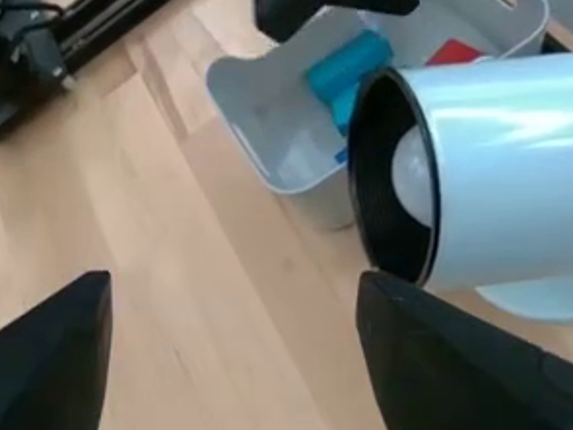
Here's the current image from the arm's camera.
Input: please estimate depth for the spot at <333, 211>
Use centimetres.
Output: About 42.9 centimetres.
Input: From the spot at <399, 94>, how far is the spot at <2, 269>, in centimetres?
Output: Estimated: 41.2 centimetres.
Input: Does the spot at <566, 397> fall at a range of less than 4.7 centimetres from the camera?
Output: No.
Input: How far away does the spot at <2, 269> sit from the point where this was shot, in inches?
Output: The depth is 21.7 inches.
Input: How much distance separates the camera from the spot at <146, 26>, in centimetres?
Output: About 62.3 centimetres.
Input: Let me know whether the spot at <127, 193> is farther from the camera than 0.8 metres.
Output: No.
